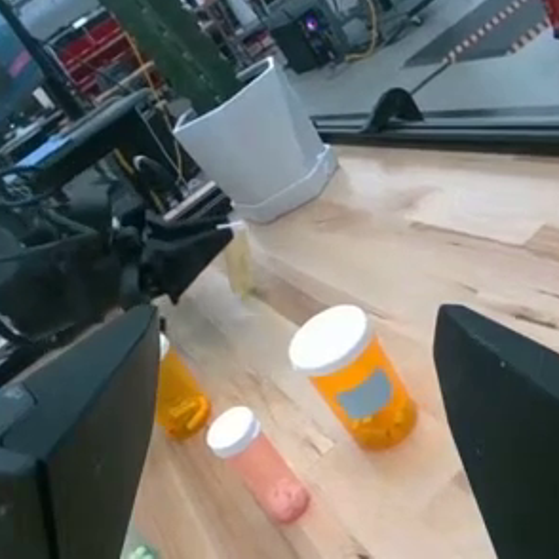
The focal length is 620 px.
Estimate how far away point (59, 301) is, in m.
0.519
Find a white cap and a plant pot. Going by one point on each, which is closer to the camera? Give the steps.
White cap: pixel (333, 337), depth: about 31.4 cm
Plant pot: pixel (253, 143), depth: about 64.8 cm
Depths: 31.4 < 64.8
Closer to the camera: white cap
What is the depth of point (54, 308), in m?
0.521
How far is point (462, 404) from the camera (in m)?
0.091
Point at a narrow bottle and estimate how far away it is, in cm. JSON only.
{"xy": [240, 445], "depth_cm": 29.7}
